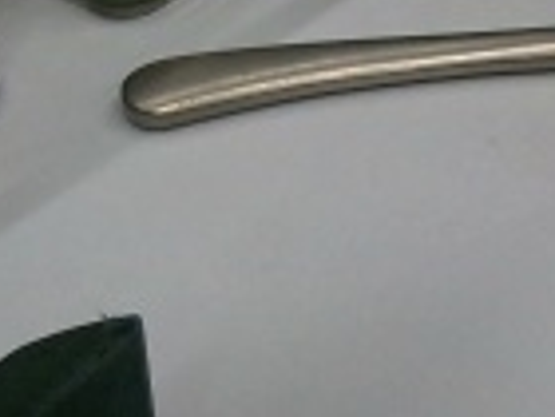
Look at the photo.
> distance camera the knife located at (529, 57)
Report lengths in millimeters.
roughly 206 millimeters
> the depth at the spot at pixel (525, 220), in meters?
roughly 0.17 meters
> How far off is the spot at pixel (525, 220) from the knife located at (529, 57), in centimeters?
roughly 5 centimeters
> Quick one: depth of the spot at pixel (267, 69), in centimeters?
roughly 21 centimeters
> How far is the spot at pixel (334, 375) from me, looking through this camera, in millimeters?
roughly 152 millimeters
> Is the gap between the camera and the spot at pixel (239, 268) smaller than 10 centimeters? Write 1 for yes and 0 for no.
0
